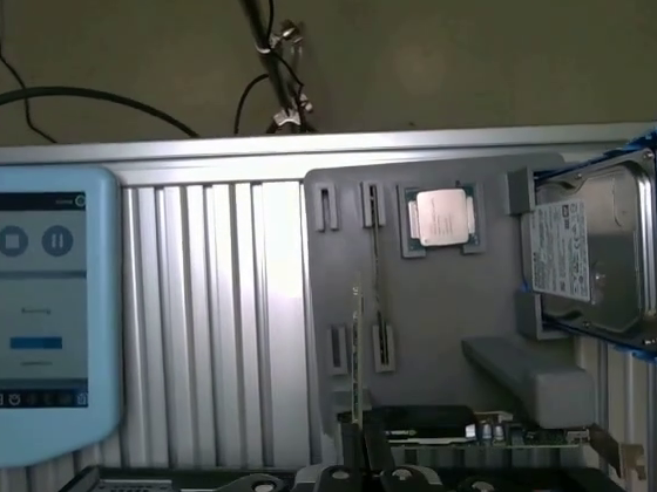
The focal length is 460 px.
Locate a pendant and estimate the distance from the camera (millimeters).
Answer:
(20, 308), 344 millimeters

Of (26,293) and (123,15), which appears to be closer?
(26,293)

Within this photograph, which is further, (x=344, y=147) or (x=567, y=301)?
(x=344, y=147)

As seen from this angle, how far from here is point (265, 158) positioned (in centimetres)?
38.2

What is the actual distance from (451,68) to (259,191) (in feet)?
3.405

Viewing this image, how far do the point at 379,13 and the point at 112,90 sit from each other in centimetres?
74.4

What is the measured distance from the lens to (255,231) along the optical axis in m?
0.377

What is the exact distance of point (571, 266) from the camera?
29.2 cm

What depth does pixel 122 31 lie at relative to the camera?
1.247 meters

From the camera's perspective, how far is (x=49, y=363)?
34.2cm

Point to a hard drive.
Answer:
(589,254)

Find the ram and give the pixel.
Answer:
(357, 355)

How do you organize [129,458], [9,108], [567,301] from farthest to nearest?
[9,108]
[129,458]
[567,301]

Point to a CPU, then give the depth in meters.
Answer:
(442,217), 0.357 meters

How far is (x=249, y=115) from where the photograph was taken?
4.033 ft

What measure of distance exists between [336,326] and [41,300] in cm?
22.6

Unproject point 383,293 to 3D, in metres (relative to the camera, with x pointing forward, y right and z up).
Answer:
(0.370, 0.044, -0.038)

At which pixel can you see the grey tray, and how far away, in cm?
[442, 320], 37.0 cm

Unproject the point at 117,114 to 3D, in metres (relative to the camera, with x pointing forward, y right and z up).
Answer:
(1.237, -0.564, 0.353)

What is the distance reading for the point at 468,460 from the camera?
1.213 ft

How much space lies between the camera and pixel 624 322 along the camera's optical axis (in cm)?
24.3

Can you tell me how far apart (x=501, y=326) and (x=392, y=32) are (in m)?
1.082
